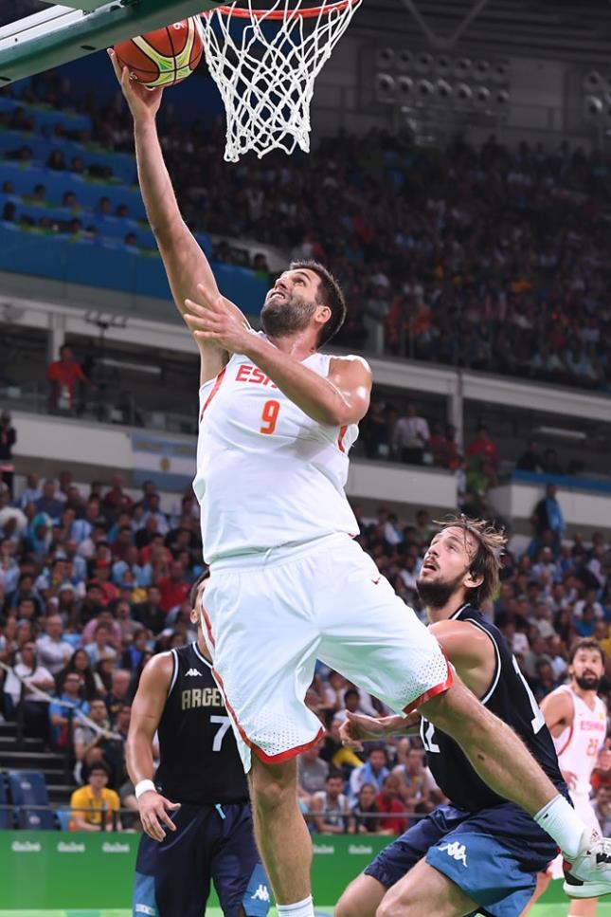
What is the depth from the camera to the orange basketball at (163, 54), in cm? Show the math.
Edges: (118, 63), (200, 34)
True span across the view ≈ 34.2 cm
Span in the image = √((200 − 118)² + (63 − 34)²) = 87 px
Focal length ≈ 1430 px
Distance from the camera = focal length × true span ÷ span in the image = 1430 × 34.2 ÷ 87 = 562.1 cm
